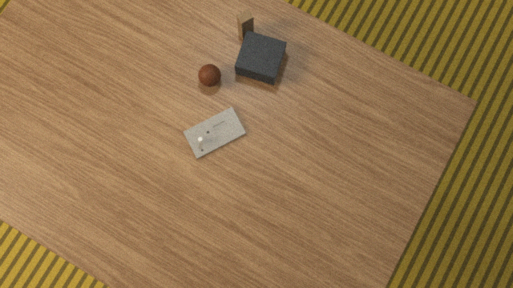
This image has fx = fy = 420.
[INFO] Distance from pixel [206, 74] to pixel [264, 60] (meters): 0.146 meters
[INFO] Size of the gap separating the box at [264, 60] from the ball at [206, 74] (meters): 0.036 meters
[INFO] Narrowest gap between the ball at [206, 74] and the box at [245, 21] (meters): 0.106 meters
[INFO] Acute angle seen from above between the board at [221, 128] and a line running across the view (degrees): 28 degrees
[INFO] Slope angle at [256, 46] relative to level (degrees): 0 degrees
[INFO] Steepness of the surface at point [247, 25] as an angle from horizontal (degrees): 89 degrees
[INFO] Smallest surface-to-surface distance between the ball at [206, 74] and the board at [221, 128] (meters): 0.065 meters
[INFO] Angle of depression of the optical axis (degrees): 80 degrees
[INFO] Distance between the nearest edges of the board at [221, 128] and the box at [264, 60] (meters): 0.087 meters
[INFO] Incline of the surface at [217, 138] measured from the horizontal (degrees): 0 degrees
